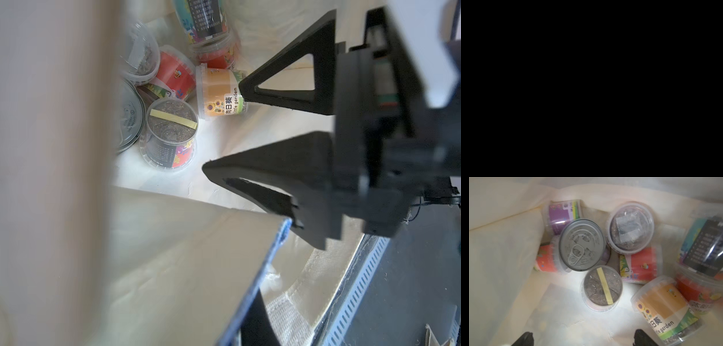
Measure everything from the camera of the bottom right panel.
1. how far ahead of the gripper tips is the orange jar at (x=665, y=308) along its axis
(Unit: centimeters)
About 5.9 cm, forward only.
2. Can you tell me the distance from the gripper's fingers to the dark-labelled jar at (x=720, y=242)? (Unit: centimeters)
roughly 15.6 cm
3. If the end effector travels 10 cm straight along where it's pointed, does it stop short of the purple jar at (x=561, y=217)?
yes
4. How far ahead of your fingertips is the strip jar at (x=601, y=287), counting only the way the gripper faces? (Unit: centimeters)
9.1 cm.
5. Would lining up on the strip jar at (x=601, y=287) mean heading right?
yes
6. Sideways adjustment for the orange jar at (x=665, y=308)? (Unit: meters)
My estimate is 0.101 m to the right.
